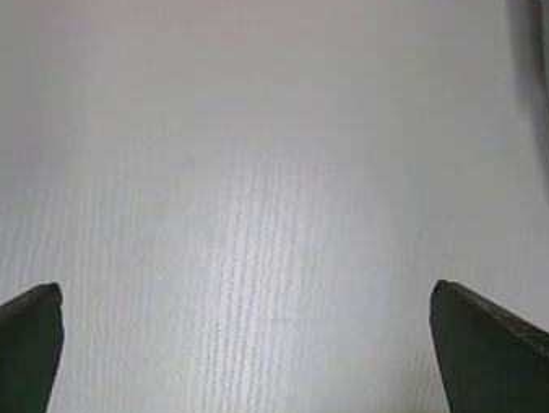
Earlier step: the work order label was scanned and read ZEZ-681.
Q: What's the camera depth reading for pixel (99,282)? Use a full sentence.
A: The camera is separated from pixel (99,282) by 256 mm.
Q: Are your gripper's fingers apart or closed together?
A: They are apart.
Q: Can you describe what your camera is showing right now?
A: I see a plain, pale grey surface with faint streaks and a soft sheen, with two dark gripper fingers at the lower corners and a darker strip at the upper right edge.
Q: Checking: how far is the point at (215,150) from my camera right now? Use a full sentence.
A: Relative to the camera, the point at (215,150) sits at a depth of 270 mm.
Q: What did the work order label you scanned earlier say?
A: ZEZ-681
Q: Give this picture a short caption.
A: Gripper over a pale grey surface
